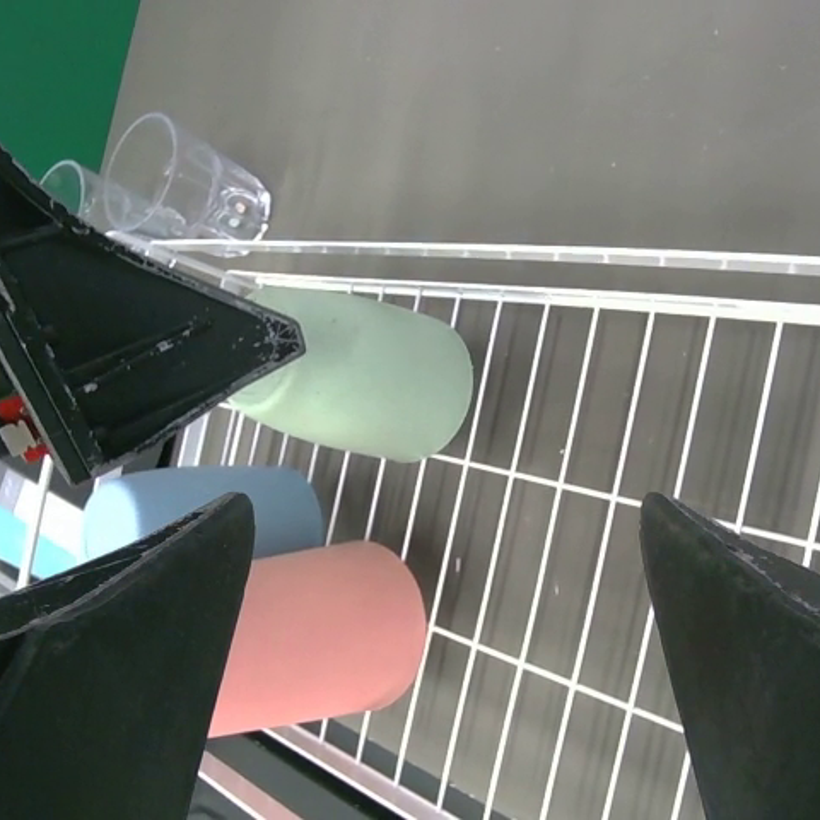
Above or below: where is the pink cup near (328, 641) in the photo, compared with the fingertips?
In the photo, the pink cup near (328, 641) is below the fingertips.
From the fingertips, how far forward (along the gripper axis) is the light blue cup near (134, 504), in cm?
About 8.5 centimeters, forward only.
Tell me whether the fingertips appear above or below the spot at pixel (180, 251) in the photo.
The fingertips appear below the spot at pixel (180, 251) in the photo.
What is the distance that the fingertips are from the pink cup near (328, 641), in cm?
About 16.9 centimeters.
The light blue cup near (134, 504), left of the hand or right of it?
Going by the photo, left.
